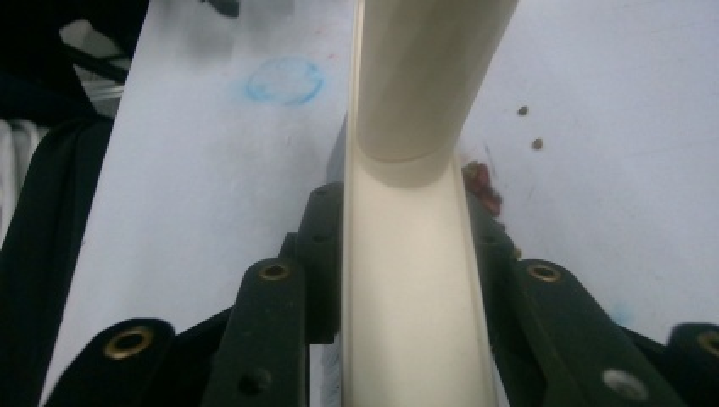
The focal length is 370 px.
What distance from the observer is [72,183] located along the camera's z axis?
247 millimetres

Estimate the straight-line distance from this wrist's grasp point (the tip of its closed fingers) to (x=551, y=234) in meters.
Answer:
0.094

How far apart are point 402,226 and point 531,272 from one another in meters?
0.028

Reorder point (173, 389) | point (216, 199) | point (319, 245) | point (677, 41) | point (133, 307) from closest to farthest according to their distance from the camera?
point (173, 389) < point (319, 245) < point (133, 307) < point (216, 199) < point (677, 41)

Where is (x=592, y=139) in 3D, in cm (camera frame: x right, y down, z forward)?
(12.3, -3.4, 19.2)

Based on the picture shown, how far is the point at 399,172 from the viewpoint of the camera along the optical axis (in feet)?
0.297

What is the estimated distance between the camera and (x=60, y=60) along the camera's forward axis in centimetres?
37.4

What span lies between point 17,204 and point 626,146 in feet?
1.194

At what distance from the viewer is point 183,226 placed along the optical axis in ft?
0.586

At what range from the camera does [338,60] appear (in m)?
0.237

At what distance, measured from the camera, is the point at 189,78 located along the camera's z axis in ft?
0.781

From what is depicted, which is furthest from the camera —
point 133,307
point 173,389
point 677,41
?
point 677,41

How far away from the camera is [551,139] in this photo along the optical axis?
19.3 cm

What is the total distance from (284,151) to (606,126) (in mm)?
174

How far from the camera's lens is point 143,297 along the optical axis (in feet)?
0.526

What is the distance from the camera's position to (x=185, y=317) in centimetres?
15.4

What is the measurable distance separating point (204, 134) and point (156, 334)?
17.1 centimetres

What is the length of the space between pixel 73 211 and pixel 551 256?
26.6 centimetres

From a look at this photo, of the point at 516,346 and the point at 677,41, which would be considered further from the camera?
the point at 677,41

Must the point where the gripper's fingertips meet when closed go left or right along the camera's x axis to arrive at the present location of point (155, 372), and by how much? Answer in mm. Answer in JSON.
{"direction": "left", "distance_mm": 39}

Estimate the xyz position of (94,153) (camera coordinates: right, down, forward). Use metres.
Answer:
(-0.189, -0.037, 0.262)

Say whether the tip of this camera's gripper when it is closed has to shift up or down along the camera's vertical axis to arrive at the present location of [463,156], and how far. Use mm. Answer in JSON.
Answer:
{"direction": "up", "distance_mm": 33}

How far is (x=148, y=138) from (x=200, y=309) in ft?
0.374

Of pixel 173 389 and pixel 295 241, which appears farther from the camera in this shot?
pixel 295 241

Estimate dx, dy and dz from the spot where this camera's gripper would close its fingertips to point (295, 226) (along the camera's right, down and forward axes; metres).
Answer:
(-0.038, 0.002, 0.062)

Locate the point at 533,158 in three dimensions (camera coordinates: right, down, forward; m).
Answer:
(0.090, -0.024, 0.187)
